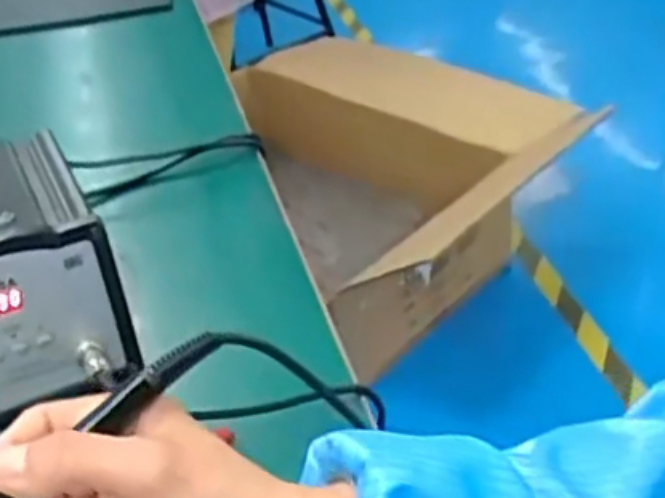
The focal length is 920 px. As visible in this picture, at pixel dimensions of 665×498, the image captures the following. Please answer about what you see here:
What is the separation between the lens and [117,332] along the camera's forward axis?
53.7 centimetres

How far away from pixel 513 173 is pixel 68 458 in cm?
159.3

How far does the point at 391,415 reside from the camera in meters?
1.635

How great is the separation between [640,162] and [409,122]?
1.135 metres

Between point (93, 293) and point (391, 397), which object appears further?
point (391, 397)

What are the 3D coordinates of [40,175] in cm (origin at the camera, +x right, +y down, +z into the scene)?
(-17.9, -4.5, 55.6)

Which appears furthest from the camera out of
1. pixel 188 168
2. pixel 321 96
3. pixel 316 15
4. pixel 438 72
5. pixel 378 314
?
pixel 316 15

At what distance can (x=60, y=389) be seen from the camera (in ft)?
1.731

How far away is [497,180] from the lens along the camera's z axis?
5.804 ft

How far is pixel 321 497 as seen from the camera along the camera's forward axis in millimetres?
341

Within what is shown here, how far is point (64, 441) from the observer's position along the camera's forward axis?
1.030 feet

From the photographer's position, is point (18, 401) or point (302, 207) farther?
point (302, 207)

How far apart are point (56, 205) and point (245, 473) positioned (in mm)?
253

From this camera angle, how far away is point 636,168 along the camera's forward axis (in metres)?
2.761

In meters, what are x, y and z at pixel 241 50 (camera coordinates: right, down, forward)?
(-0.280, -0.609, 2.811)

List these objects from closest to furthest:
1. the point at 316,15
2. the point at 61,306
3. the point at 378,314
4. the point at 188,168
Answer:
1. the point at 61,306
2. the point at 188,168
3. the point at 378,314
4. the point at 316,15

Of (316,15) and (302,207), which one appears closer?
(302,207)

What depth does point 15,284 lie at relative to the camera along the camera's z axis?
505 mm

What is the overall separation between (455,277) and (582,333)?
0.249 m

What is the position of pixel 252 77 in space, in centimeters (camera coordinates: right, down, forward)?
(-19.1, -40.8, 218.4)

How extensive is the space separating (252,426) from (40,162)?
0.711 feet

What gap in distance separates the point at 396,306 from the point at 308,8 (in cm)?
127.3

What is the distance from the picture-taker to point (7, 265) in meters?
0.499
